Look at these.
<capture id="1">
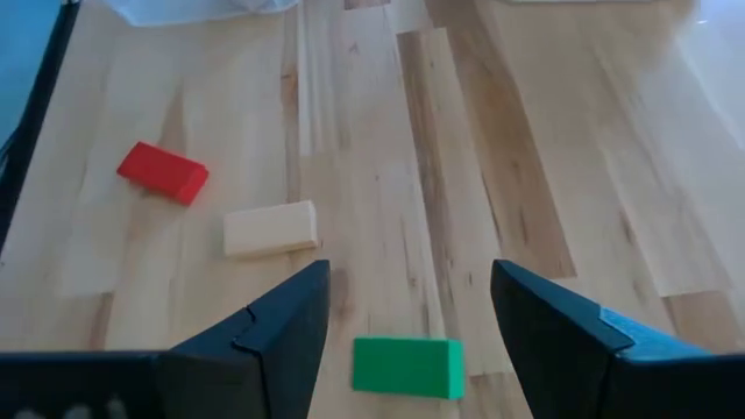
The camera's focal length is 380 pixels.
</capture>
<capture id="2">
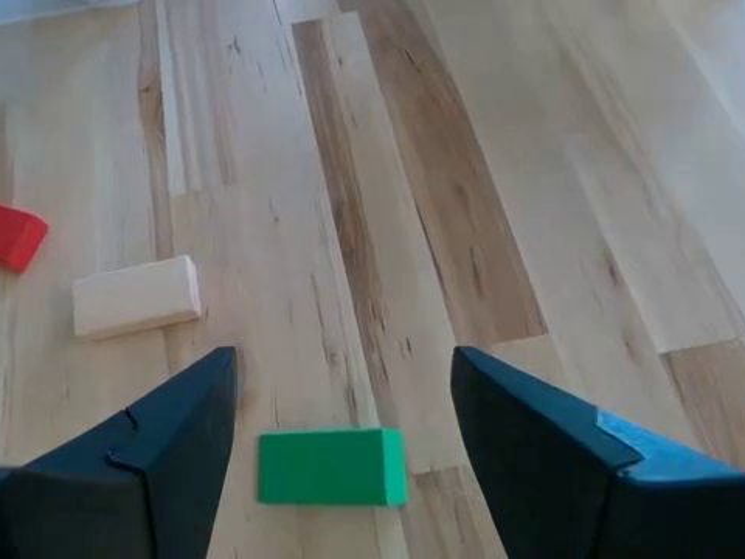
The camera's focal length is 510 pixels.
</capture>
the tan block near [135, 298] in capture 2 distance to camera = 25.0 centimetres
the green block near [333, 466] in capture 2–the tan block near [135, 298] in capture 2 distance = 12.4 centimetres
